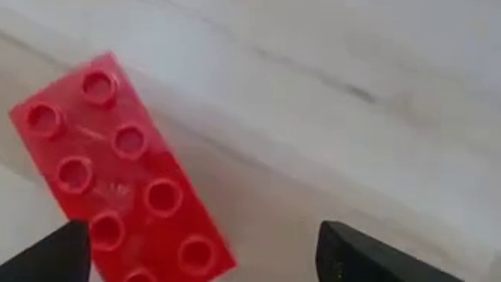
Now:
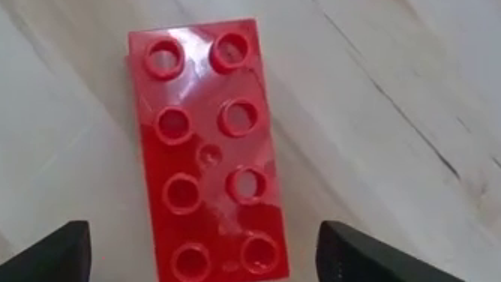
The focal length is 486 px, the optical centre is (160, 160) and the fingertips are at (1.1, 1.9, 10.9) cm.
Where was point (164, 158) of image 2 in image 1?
[79, 206]
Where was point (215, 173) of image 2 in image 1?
[129, 200]
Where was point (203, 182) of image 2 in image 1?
[121, 212]
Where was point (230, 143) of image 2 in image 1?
[131, 168]
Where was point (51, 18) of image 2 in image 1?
out of view
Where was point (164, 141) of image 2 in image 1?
[72, 192]
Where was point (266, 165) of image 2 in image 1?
[172, 174]
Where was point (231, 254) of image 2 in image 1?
[171, 266]
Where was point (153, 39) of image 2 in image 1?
[27, 109]
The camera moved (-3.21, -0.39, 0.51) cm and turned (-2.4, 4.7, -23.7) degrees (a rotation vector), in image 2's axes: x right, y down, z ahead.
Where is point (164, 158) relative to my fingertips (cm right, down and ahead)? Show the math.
In image 1: (79, 206)
Lens distortion: small
Corrected for the turn = (79, 206) rotated by (2.4, -4.7, 23.7) degrees = (31, 142)
Parallax in x = 31 - 164 = -133 px
Pixels from centre = 31 - 160 = -129 px
Depth = (focal length * move right - pixels from centre * move ahead) / parallax = (486 * (-3.21) - (-129) * 0.51) / (-133) = (-1560.06 - (-65.79)) / (-133) = -1494.27 / (-133) = 11.2 cm
Right of the camera = (x - centre x) * depth / focal length = (164 - 160) * 11.2 / 486 = 0.1 cm
Down from the camera = (y - centre y) * depth / focal length = (158 - 160) * 11.2 / 486 = 0.0 cm
From the fingertips = (right, down, depth) - fingertips = (0.1, 0.0, 11.2) - (1.1, 1.9, 10.9) = (-1.0, -1.9, 0.3) cm
Between the fingers? maybe
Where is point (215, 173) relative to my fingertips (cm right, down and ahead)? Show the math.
In image 1: (129, 200)
Lens distortion: small
Corrected for the turn = (129, 200) rotated by (2.4, -4.7, 23.7) degrees = (80, 156)
Parallax in x = 80 - 215 = -135 px
Pixels from centre = 80 - 160 = -80 px
Depth = (focal length * move right - pixels from centre * move ahead) / parallax = (486 * (-3.21) - (-80) * 0.51) / (-135) = (-1560.06 - (-40.8)) / (-135) = -1519.26 / (-135) = 11.3 cm
Right of the camera = (x - centre x) * depth / focal length = (215 - 160) * 11.3 / 486 = 1.3 cm
Down from the camera = (y - centre y) * depth / focal length = (173 - 160) * 11.3 / 486 = 0.3 cm
From the fingertips = (right, down, depth) - fingertips = (1.3, 0.3, 11.3) - (1.1, 1.9, 10.9) = (0.2, -1.6, 0.4) cm
Between the fingers? maybe
